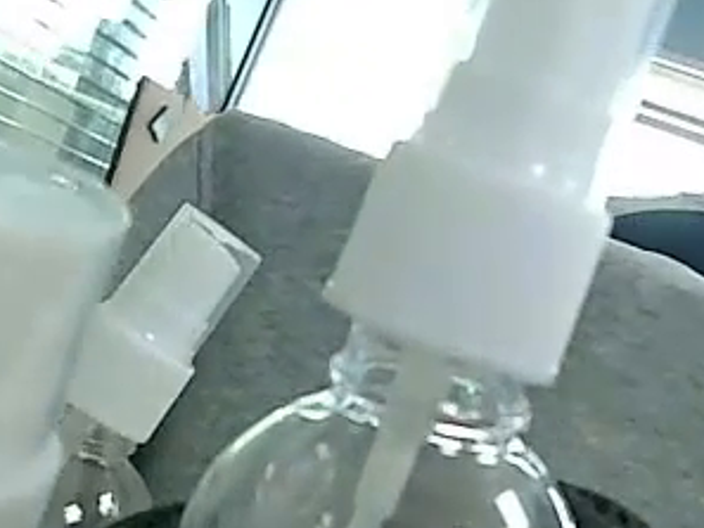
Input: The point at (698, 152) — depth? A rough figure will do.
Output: Around 2.15m.
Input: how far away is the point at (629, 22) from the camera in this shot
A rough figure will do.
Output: Roughly 0.09m from the viewpoint.
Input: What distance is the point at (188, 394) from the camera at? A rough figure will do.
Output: I'd estimate 0.40m.
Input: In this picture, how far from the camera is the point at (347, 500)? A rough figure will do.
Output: I'd estimate 0.10m.
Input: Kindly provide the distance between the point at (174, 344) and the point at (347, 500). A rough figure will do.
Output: Around 0.10m, point to point.
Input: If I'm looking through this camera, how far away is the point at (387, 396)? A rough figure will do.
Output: About 0.10m.
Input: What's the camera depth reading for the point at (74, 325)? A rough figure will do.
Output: Maybe 0.09m.
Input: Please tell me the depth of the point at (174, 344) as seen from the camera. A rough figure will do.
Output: Roughly 0.19m from the viewpoint.
